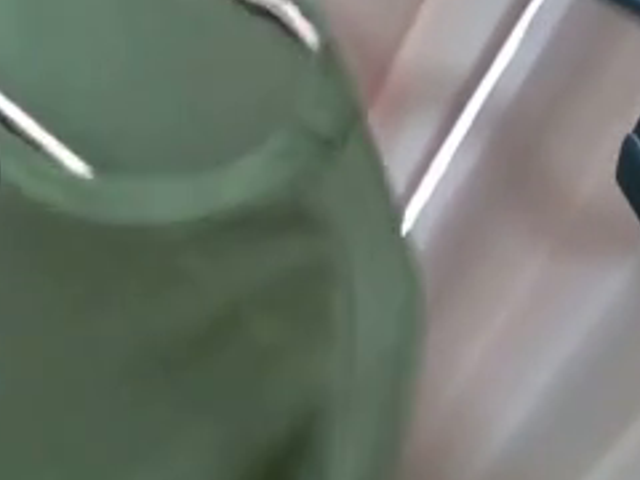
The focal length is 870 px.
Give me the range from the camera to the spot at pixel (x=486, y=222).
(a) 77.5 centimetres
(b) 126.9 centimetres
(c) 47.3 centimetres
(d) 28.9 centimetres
(a)
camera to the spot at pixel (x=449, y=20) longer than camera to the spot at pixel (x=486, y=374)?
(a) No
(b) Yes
(a)
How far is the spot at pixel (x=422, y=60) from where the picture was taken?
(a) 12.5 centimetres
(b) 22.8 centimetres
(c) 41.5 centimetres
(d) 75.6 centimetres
(d)
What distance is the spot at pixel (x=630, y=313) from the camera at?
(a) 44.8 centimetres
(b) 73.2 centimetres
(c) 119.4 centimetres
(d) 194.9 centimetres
(b)
